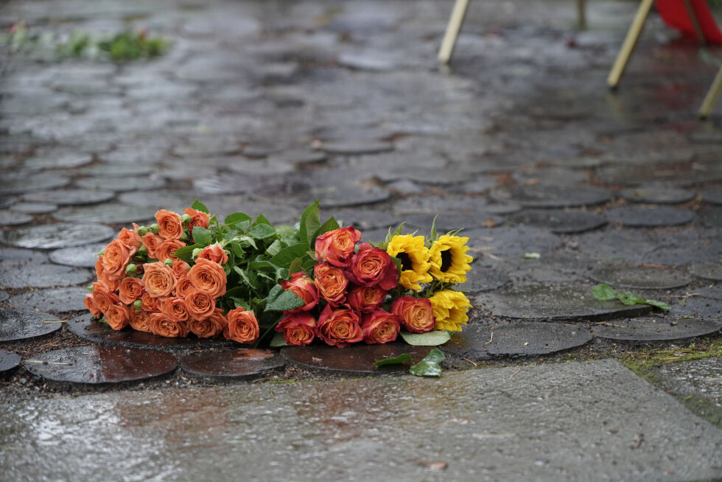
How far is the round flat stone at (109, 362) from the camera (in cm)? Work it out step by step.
Edges: (23, 364), (177, 364)
Real size ≈ 21.4 cm
Size in pixels = 177 - 23 = 154 px
Focal length ≈ 2130 px
Distance = focal length · real size / size in pixels = 2130 · 21.4 / 154 = 296.0 cm
